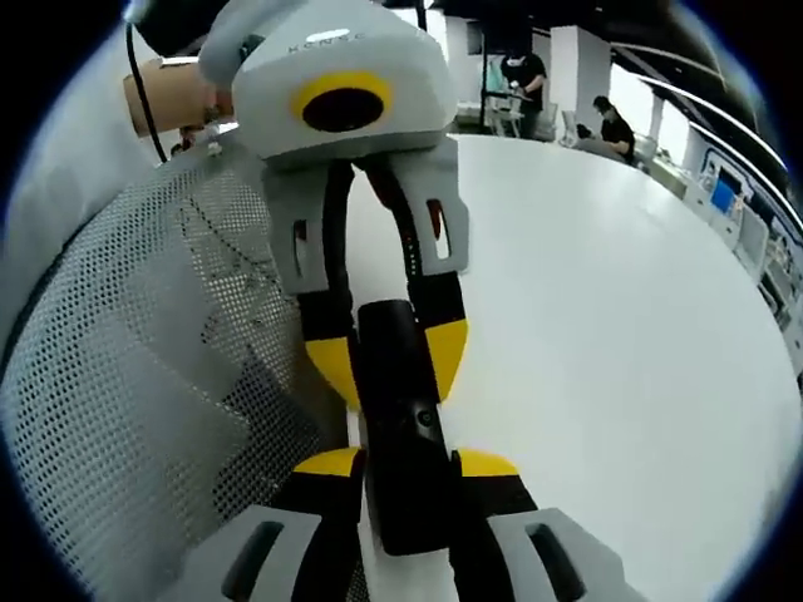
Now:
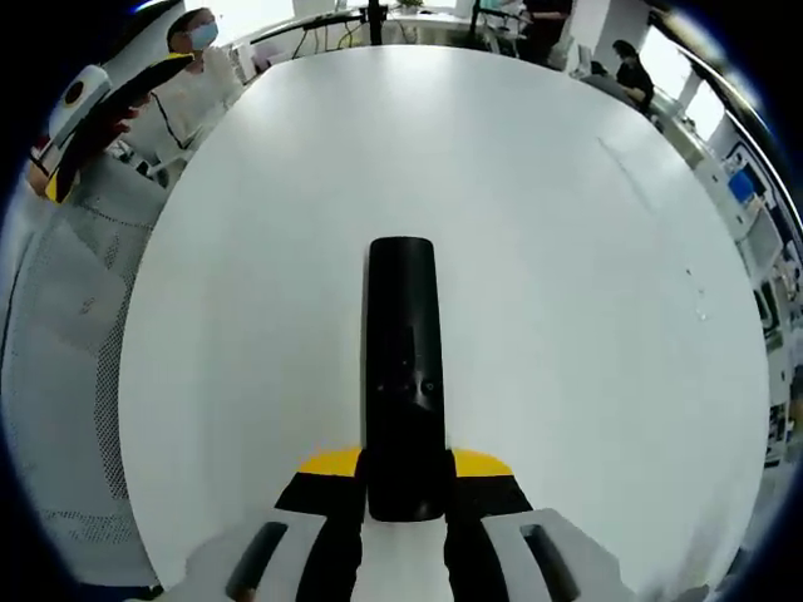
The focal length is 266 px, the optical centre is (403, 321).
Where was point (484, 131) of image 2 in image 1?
[601, 216]
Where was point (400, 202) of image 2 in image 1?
[605, 266]
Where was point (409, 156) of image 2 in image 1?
[584, 234]
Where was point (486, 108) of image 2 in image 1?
[586, 197]
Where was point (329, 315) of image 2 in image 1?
[621, 335]
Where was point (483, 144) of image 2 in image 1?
[609, 226]
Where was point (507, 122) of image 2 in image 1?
[604, 207]
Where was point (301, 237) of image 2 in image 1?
[571, 286]
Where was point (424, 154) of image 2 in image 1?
[590, 234]
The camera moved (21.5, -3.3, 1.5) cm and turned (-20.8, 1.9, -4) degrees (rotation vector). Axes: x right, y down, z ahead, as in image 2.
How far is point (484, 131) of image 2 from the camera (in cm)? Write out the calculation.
Match in image 1: (601, 216)
Lens distortion: too large to triangulate
Depth by eye ≈ 21.5 cm
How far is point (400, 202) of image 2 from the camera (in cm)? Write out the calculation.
Match in image 1: (605, 266)
Lens distortion: too large to triangulate
Depth by eye ≈ 17.6 cm
